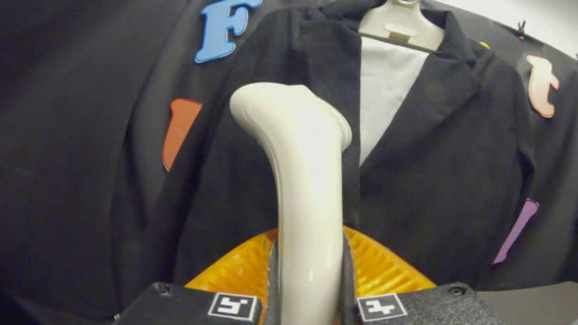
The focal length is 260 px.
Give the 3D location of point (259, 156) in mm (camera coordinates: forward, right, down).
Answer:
(263, -30, -6)

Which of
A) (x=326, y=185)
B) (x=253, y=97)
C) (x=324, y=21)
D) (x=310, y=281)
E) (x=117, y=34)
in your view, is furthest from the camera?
(x=117, y=34)

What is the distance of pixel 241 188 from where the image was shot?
0.850 ft

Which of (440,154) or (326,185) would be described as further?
(440,154)

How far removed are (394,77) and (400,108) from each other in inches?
1.99

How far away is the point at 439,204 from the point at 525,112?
213 mm

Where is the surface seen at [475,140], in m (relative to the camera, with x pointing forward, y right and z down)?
(0.229, 0.204, -0.019)

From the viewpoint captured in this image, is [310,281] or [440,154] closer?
[310,281]

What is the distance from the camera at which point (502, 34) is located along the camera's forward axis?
61.2cm

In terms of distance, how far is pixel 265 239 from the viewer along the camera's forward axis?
127mm

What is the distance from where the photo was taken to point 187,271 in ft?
0.807

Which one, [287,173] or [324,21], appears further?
[324,21]

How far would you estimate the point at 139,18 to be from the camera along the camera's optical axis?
24.12 inches

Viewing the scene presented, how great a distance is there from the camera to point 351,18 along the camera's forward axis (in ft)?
0.935

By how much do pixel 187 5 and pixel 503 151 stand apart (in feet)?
3.713

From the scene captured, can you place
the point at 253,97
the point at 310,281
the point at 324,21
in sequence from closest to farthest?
the point at 310,281 < the point at 253,97 < the point at 324,21

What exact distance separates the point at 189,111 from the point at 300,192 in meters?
0.795

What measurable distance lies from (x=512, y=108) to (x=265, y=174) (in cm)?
32.5

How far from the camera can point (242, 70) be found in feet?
0.968

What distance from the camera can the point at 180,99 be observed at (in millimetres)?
824

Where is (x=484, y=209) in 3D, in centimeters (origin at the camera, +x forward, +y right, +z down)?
(21.5, 20.5, 6.9)

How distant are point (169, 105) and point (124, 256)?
0.689 meters

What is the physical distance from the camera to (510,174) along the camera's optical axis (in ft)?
0.714
